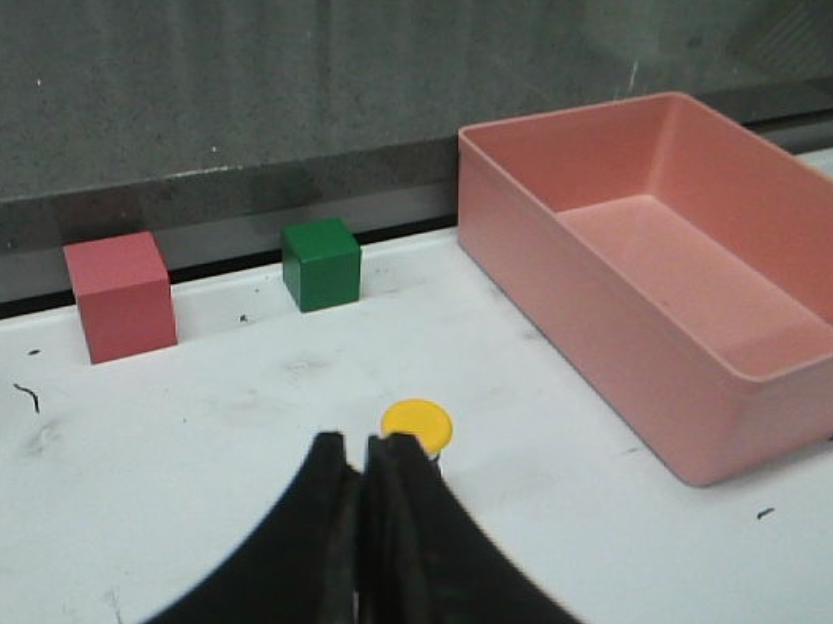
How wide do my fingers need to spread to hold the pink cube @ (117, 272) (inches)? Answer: 2 inches
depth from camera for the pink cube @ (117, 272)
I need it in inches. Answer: 20 inches
